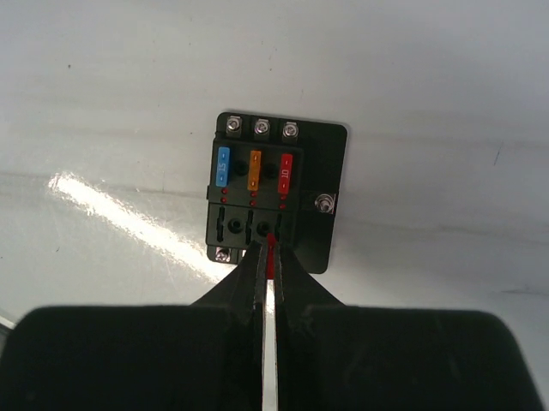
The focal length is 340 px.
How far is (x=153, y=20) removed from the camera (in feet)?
0.583

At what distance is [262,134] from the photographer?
0.180 m

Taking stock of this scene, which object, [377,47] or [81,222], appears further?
[81,222]

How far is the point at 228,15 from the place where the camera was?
17.5 centimetres

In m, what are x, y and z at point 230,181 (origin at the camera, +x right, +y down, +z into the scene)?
(-0.024, -0.014, 0.174)

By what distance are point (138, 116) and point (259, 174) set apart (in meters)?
0.079

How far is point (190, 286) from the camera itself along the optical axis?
0.207 metres

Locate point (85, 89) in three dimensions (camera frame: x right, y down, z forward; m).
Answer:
(-0.107, -0.066, 0.186)

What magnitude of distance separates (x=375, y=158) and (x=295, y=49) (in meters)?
0.073

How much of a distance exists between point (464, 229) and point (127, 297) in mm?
207

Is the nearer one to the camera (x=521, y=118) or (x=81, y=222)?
(x=521, y=118)

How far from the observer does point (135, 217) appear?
0.656ft

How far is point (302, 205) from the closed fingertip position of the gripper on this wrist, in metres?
0.046

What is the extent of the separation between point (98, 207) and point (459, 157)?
0.209 m

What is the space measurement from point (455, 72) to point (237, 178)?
0.417 ft

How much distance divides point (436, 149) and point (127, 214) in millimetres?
181

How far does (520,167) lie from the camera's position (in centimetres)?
18.4

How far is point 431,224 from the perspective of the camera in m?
0.192

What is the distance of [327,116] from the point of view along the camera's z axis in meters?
0.183

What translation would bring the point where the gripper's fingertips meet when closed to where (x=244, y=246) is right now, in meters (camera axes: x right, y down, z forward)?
(-0.011, 0.002, 0.030)

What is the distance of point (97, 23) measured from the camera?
0.179 metres

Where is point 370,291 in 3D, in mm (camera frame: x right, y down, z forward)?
(56, 51, 202)

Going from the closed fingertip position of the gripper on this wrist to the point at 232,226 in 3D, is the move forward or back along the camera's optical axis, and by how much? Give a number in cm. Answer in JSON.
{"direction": "forward", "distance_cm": 2.8}

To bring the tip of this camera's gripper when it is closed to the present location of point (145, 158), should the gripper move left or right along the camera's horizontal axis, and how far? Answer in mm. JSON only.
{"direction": "left", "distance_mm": 70}

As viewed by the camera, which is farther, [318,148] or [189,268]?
[189,268]
